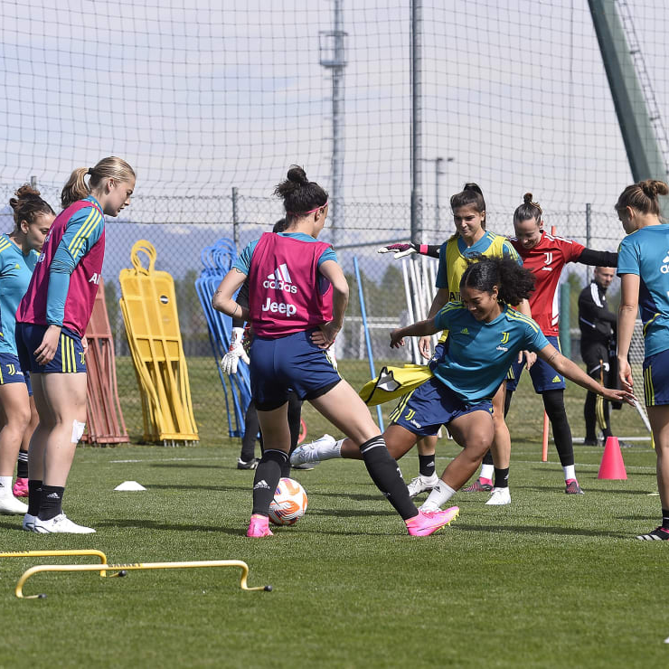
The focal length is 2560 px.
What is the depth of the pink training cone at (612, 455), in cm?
2045.3
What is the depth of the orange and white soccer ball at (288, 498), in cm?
1342.2
